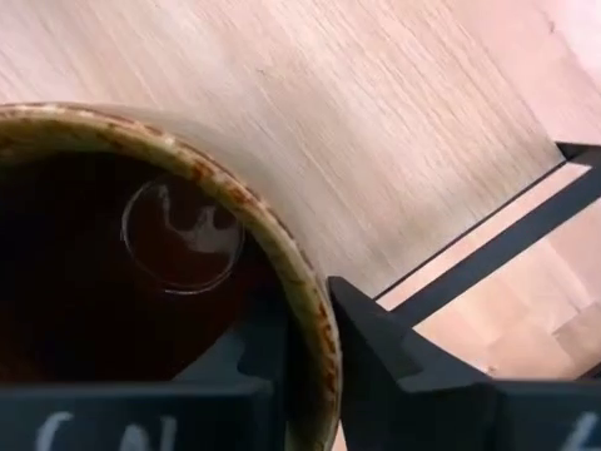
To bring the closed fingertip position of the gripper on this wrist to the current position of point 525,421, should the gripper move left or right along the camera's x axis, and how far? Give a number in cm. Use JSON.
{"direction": "right", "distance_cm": 1.7}

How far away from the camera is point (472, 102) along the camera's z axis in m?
0.17

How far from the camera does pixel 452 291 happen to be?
0.16 meters

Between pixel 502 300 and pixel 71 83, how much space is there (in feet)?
1.15

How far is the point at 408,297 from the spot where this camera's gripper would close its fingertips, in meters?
0.07

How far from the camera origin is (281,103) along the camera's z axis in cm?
17.0

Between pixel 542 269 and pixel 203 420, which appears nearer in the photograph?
pixel 203 420

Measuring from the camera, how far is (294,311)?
0.255 ft

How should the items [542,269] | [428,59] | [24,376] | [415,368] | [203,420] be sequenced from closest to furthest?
[203,420]
[415,368]
[24,376]
[428,59]
[542,269]

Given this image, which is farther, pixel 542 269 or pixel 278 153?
pixel 542 269

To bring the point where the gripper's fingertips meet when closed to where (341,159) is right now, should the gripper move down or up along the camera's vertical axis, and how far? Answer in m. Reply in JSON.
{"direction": "up", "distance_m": 0.047}

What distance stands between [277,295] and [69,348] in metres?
0.08

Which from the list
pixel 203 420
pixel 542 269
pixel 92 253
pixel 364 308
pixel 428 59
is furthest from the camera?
pixel 542 269

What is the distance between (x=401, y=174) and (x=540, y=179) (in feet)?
0.20

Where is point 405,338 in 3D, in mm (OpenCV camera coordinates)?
(18, 20, 72)

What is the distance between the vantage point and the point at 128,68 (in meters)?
0.16

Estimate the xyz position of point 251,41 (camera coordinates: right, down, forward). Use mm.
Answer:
(-20, -75, 164)

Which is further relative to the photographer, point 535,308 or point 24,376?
point 535,308

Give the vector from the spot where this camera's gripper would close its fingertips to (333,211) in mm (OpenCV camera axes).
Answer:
(11, -25, 73)

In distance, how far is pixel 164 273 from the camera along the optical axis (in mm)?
158

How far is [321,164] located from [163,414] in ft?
0.49

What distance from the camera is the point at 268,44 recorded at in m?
0.16

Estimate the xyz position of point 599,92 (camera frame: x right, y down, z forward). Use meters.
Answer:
(0.222, -0.100, 0.316)

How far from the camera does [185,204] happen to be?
15.4cm

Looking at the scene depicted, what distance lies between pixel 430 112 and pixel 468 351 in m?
0.27

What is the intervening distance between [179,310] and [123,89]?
0.10m

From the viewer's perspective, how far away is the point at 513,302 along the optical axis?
0.36 metres
